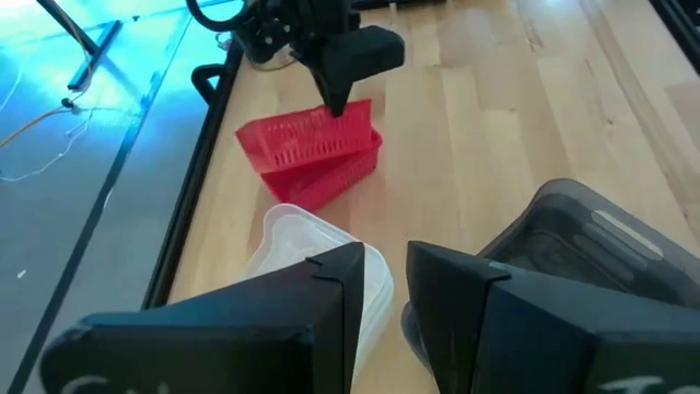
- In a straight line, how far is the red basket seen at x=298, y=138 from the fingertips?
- About 13.5 inches.
